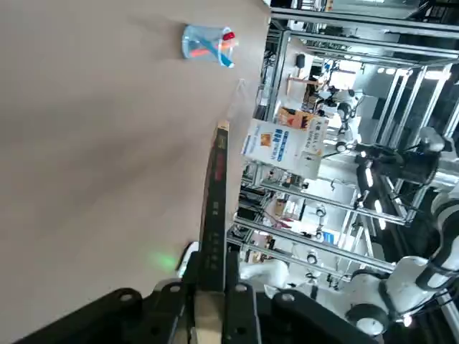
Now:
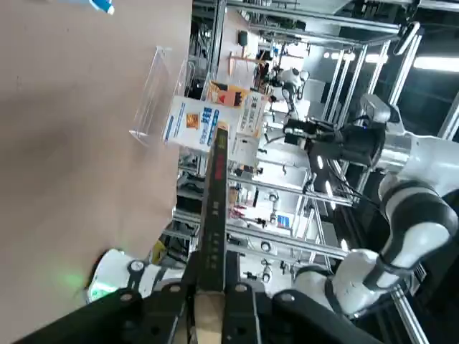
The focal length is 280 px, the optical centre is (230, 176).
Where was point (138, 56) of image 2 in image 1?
[228, 88]
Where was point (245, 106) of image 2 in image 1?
[310, 128]
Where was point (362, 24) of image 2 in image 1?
[420, 50]
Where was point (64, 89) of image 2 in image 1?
[187, 118]
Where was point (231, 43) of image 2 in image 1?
[290, 66]
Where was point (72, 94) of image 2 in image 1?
[190, 120]
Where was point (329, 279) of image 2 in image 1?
[383, 280]
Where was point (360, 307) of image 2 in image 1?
[413, 305]
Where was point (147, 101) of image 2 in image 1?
[229, 122]
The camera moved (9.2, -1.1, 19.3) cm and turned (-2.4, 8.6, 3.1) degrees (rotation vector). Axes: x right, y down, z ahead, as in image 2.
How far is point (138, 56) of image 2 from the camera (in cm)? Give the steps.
Same point in image 1: (228, 88)
Lens distortion: small
With the camera's turn undone = (228, 88) rotated by (2.4, -8.6, -3.1) degrees = (180, 75)
Shift in x = 180 - 138 = 42 px
Pixels from centre = 180 - 230 = -50 px
Depth = (focal length * move right - pixels from centre * move ahead) / shift = (280 * 9.2 - (-50) * 19.3) / 42 = (2576 - (-965)) / 42 = 3541 / 42 = 84.3 cm
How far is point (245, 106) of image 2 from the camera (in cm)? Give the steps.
Same point in image 1: (310, 128)
Lens distortion: small
With the camera's turn undone = (310, 128) rotated by (2.4, -8.6, -3.1) degrees = (264, 114)
Shift in x = 264 - 245 = 19 px
Pixels from centre = 264 - 230 = 34 px
Depth = (focal length * move right - pixels from centre * move ahead) / shift = (280 * 9.2 - 34 * 19.3) / 19 = (2576 - 656.2) / 19 = 1919.8 / 19 = 101.0 cm
